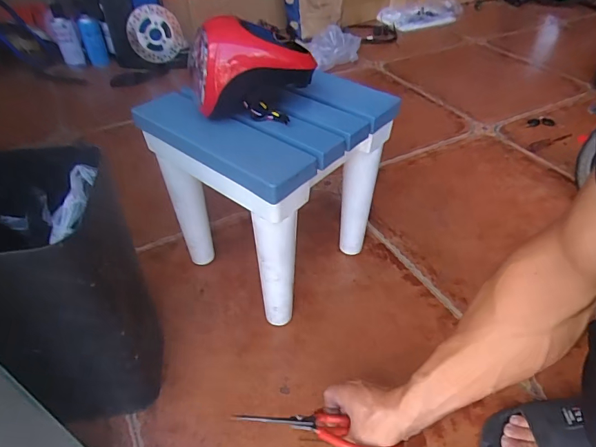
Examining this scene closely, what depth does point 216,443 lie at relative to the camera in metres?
0.511

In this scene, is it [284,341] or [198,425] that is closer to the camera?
[198,425]

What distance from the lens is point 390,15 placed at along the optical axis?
1615mm

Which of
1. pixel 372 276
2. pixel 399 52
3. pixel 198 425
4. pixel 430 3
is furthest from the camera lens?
pixel 430 3

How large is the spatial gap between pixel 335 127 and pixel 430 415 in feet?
1.125

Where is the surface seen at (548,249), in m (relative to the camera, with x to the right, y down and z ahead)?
(0.218, 0.023, 0.353)

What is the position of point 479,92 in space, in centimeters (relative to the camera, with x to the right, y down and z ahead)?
(65.7, -47.3, 147.1)

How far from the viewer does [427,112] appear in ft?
3.836

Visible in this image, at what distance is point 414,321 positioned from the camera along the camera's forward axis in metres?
0.648

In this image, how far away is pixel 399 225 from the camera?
80.6 cm

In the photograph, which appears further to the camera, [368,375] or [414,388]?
[368,375]

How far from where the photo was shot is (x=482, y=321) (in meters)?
0.387

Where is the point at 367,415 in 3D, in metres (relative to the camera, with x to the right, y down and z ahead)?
(0.075, 0.208, 0.438)

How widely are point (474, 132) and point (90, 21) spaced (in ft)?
3.803

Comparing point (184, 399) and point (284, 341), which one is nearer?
point (184, 399)

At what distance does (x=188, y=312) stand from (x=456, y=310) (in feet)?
1.424

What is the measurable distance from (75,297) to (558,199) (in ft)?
2.936

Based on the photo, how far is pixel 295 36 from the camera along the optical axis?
4.932ft

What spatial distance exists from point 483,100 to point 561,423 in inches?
49.91

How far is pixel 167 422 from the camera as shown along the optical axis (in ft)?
1.739

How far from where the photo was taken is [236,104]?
0.512 meters

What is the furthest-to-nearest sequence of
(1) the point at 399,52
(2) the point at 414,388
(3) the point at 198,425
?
(1) the point at 399,52
(3) the point at 198,425
(2) the point at 414,388

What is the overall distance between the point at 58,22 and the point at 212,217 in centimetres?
87.8
